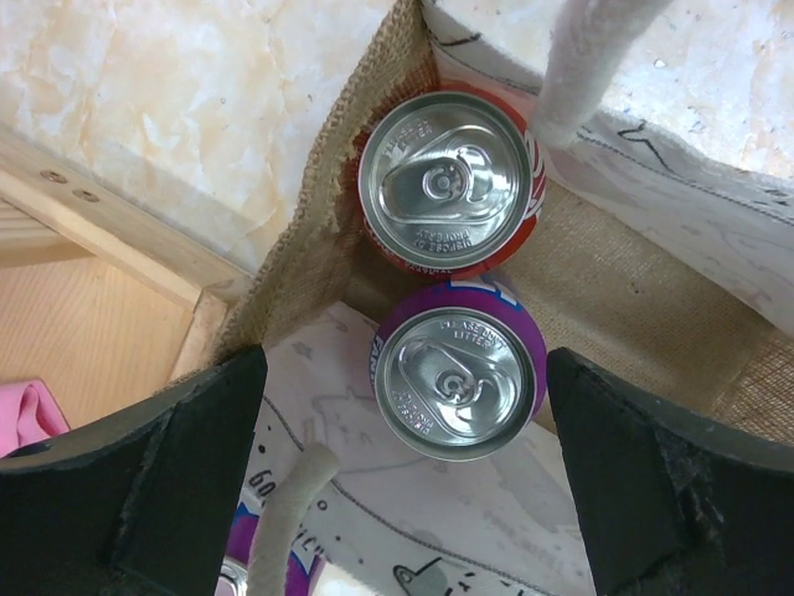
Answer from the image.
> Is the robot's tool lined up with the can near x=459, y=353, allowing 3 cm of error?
yep
